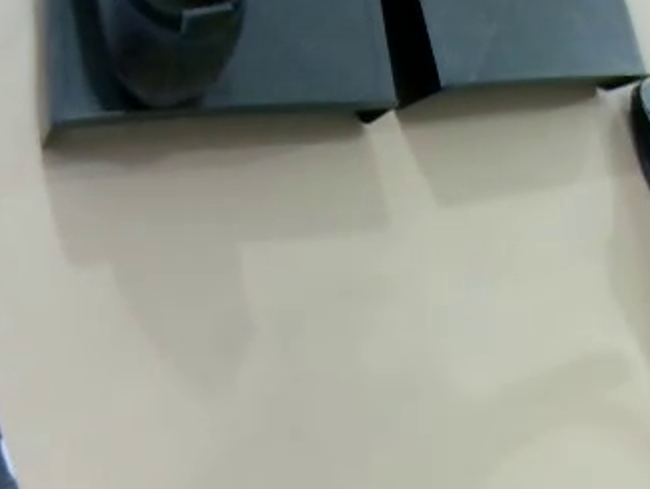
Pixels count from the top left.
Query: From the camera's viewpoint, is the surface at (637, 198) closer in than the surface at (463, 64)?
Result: No
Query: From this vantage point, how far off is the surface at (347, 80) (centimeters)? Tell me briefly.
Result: It's roughly 45.0 centimeters from the lens.
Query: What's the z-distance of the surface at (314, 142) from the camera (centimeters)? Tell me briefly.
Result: Somewhere near 50.5 centimeters.
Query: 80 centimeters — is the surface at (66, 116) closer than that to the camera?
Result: Yes
